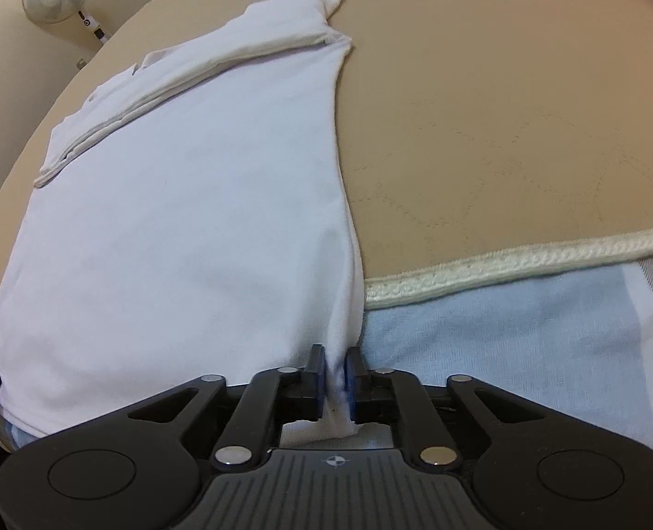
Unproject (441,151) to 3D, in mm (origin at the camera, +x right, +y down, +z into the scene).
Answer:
(72, -72, 204)

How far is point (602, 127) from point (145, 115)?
0.432 meters

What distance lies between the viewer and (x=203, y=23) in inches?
19.28

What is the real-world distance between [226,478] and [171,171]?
25.9 centimetres

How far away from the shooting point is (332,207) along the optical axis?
192mm

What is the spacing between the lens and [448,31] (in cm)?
27.2

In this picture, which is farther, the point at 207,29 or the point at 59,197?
the point at 207,29

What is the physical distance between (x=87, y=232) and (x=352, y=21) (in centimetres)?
35.0

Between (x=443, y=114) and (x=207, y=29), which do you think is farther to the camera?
(x=207, y=29)

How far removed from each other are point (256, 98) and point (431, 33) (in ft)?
0.601

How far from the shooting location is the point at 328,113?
23.5cm

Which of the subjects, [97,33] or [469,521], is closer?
[469,521]

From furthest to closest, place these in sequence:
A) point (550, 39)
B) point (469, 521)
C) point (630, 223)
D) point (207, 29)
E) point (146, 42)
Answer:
point (146, 42)
point (207, 29)
point (550, 39)
point (630, 223)
point (469, 521)

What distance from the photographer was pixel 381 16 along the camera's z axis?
0.313 meters

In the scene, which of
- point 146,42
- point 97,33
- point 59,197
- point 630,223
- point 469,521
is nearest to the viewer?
point 469,521

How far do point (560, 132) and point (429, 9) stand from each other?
0.235m

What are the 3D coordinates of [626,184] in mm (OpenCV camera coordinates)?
(191, -53, 156)

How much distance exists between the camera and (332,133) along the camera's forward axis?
0.737 feet

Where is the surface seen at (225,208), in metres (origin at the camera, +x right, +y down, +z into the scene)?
(-0.065, -0.036, 0.216)

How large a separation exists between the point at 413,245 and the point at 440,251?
15 millimetres

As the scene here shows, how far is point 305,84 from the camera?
0.851 feet

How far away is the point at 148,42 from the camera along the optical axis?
570mm

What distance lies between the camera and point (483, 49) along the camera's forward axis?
0.810 ft
